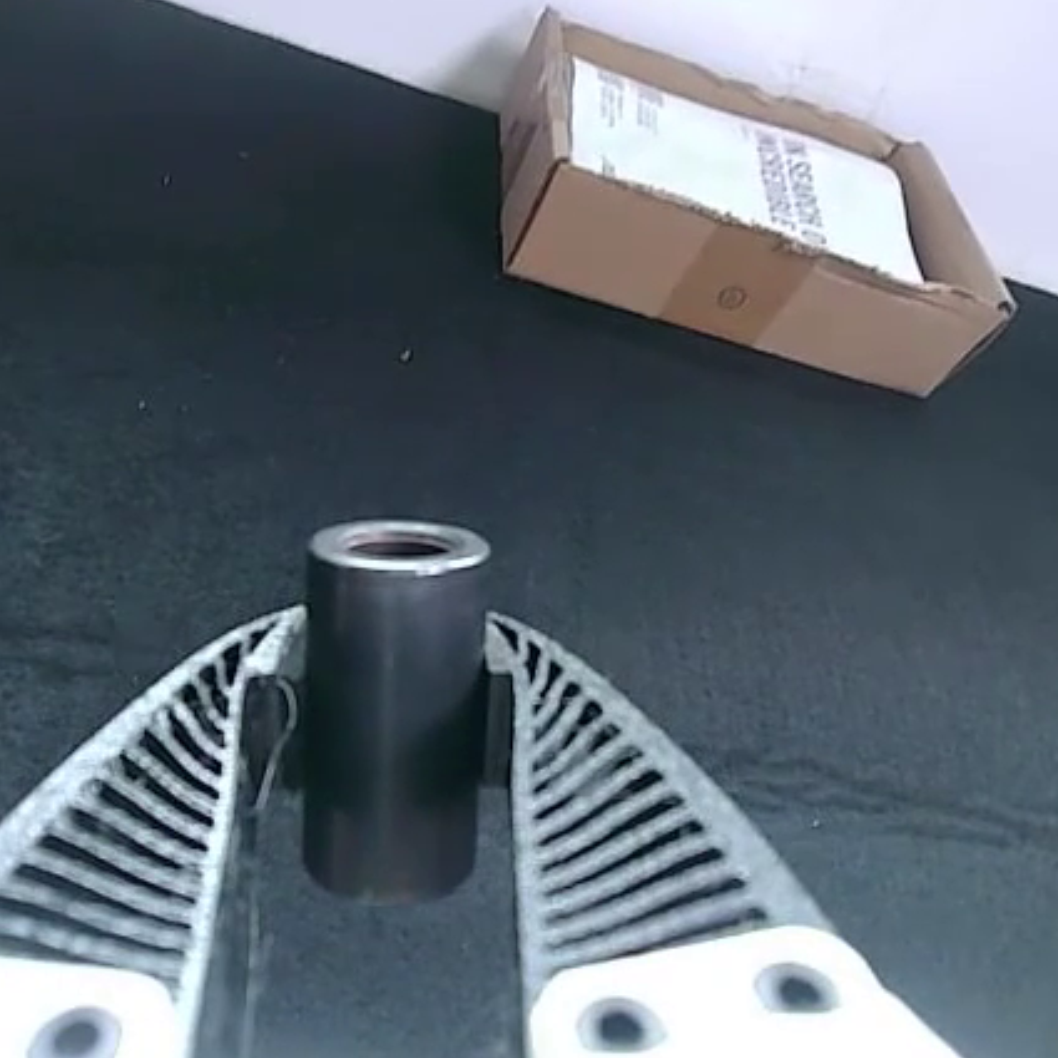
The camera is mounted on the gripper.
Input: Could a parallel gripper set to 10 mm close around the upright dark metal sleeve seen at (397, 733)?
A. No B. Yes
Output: A
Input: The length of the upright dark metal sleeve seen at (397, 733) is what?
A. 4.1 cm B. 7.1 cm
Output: A
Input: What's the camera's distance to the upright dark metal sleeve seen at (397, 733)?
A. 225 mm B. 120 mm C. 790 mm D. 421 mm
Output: B
